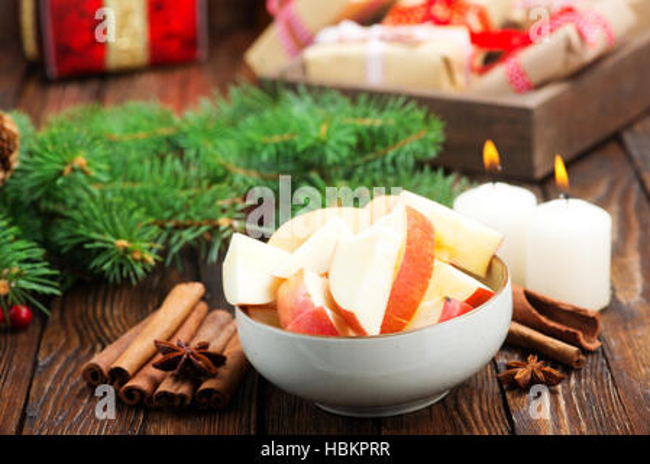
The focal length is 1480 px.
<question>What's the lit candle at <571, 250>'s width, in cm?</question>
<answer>4cm</answer>
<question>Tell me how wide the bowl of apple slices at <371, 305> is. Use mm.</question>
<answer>123mm</answer>
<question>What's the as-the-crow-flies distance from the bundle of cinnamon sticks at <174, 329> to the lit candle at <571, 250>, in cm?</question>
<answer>21cm</answer>
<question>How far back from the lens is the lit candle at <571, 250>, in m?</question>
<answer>0.76m</answer>
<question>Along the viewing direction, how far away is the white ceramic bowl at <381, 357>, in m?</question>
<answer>0.63m</answer>
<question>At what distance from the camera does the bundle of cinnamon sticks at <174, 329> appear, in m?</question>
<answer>0.75m</answer>
